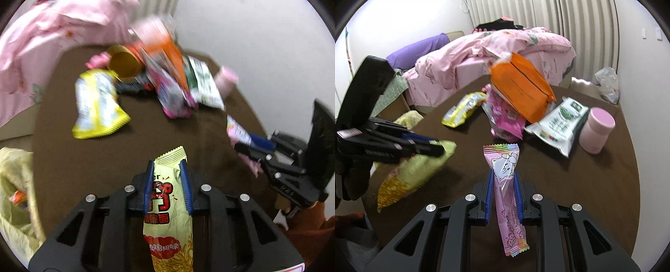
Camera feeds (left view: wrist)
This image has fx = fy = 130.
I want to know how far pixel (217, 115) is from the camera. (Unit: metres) around 0.255 metres
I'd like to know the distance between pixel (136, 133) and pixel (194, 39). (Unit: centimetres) around 136.8 centimetres
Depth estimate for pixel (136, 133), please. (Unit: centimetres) around 17.8 centimetres
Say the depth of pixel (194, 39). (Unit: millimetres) around 1061 millimetres
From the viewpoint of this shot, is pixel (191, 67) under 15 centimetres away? no
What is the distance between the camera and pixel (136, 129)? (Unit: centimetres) around 18.2 centimetres
